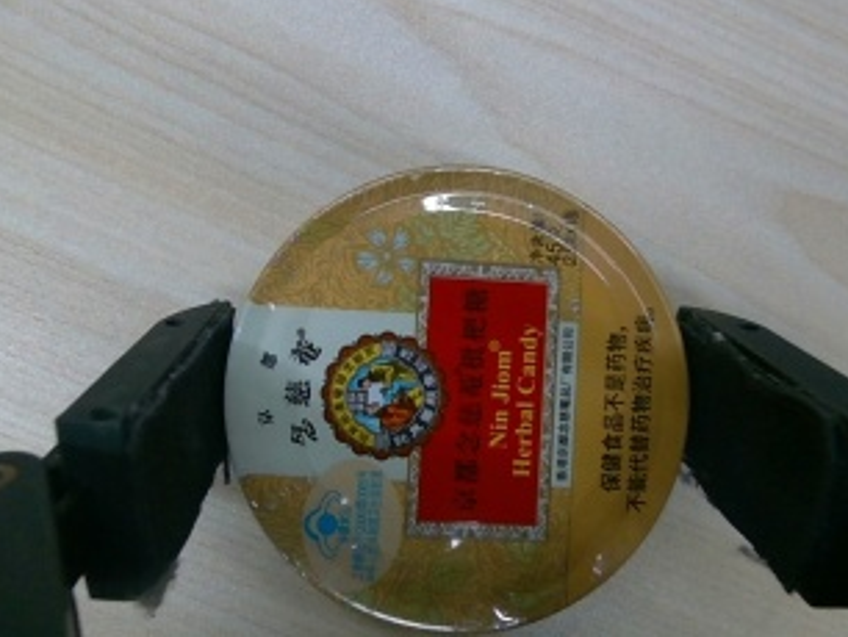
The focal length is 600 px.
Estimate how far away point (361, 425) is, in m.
0.077
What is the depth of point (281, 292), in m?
0.077
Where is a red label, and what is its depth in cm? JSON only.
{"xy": [486, 311], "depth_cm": 7.9}
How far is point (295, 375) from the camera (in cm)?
7.7
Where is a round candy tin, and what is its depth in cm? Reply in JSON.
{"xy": [458, 394], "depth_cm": 7.8}
